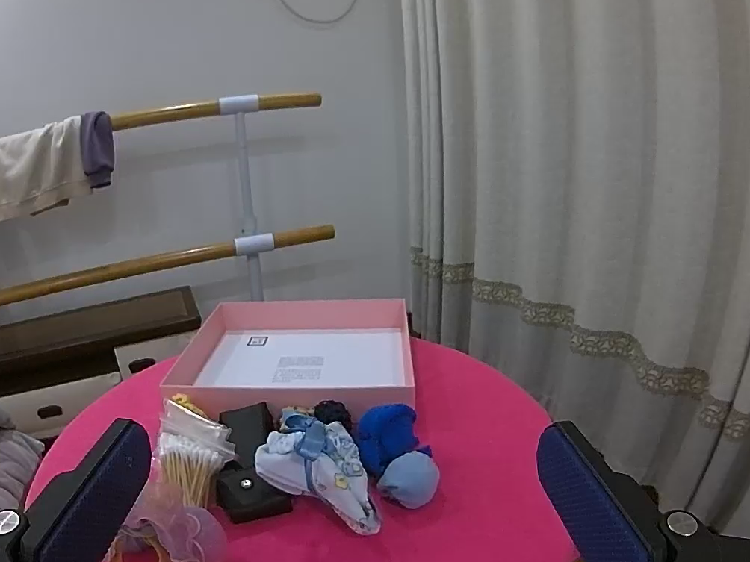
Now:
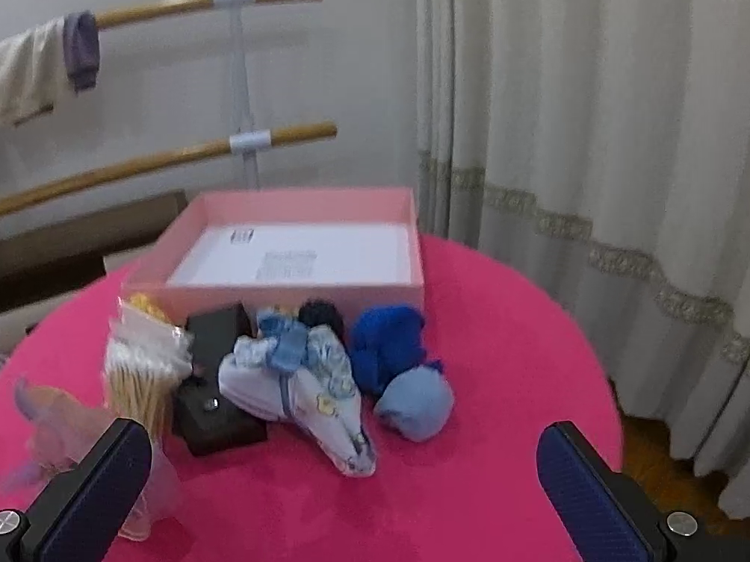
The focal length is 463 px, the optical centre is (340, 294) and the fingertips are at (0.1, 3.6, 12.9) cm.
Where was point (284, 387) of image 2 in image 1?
[308, 468]
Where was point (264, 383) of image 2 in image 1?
[292, 466]
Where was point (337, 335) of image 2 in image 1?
[346, 429]
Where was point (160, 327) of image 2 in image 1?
[202, 421]
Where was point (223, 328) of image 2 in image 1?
[252, 423]
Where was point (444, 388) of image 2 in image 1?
[432, 468]
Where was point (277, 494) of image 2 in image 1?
[302, 551]
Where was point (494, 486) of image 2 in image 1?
[474, 541]
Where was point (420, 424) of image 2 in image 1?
[414, 495]
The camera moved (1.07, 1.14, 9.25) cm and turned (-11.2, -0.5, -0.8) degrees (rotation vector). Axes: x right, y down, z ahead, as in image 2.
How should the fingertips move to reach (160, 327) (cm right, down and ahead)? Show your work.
Match in image 1: (202, 421)
Lens distortion: small
Corrected for the turn = (202, 421) rotated by (11.2, 0.5, 0.8) degrees = (210, 325)
Disparity in x = 210 − 160 = 50 px
Pixels from centre = 210 − 340 = -130 px
Depth = (focal length × move right − pixels from centre × move ahead) / disparity = (463 × 1.07 − (-130) × 9.25) / 50 = (495.41 − (-1202.5)) / 50 = 1697.91 / 50 = 34.0 cm
Right of the camera ≈ -13.9 cm
Down from the camera ≈ 2.5 cm
From the fingertips = (right, down, depth) − fingertips = (-13.9, 2.5, 34.0) − (0.1, 3.6, 12.9) = (-14.0, -1.1, 21.1) cm
Between the fingers? no
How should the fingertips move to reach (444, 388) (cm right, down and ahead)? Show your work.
Match in image 1: (432, 468)
Lens distortion: too large to triangulate
Depth ≈ 30.0 cm
Right of the camera ≈ 6.9 cm
Down from the camera ≈ 6.3 cm
From the fingertips = (right, down, depth) − fingertips = (6.9, 6.3, 30.0) − (0.1, 3.6, 12.9) = (6.8, 2.7, 17.1) cm
Between the fingers? no
